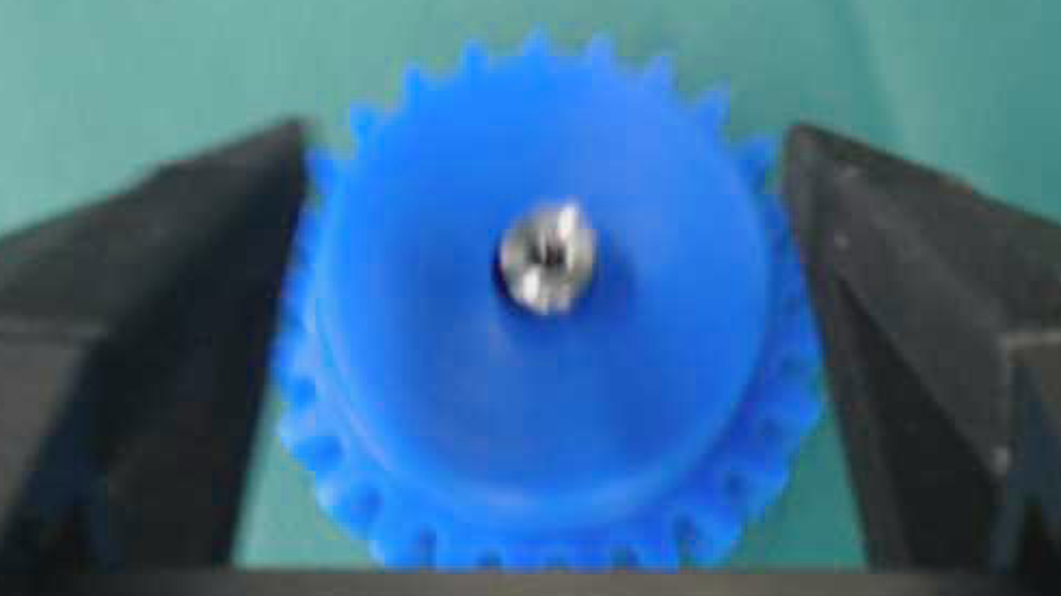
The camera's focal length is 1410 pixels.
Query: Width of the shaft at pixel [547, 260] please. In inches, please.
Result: 0.5 in
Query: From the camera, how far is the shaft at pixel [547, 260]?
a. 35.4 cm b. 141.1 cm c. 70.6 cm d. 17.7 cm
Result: d.
